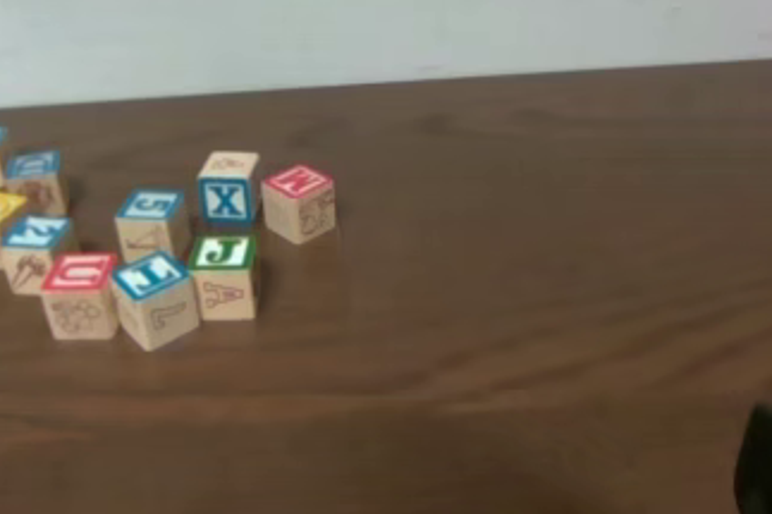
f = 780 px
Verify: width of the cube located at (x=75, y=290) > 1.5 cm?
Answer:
Yep.
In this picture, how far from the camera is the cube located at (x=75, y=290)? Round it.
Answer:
Around 36 cm.
